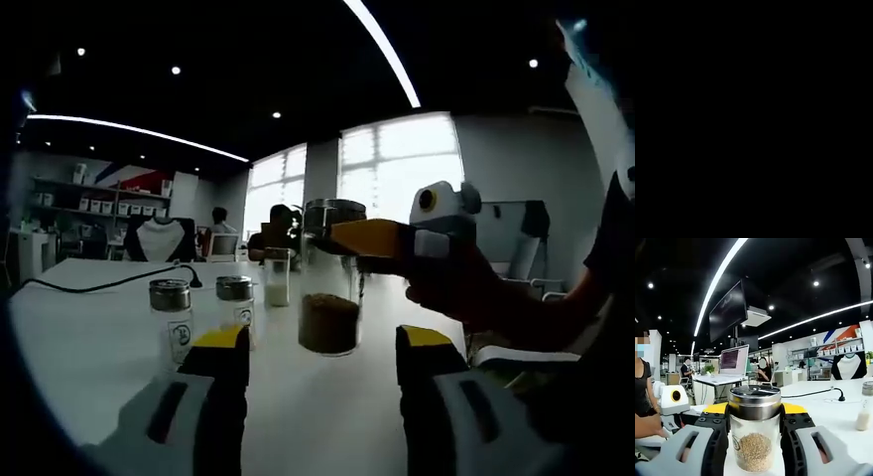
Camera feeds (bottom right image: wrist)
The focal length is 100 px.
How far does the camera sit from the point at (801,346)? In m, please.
That's 5.234 meters.
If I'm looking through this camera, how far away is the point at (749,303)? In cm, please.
Close to 306.8 centimeters.
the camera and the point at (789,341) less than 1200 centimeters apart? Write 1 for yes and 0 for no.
1
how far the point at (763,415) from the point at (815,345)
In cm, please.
Close to 542.6 centimeters.
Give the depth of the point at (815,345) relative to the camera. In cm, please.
Roughly 453.3 centimeters.
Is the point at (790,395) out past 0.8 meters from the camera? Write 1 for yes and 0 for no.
0
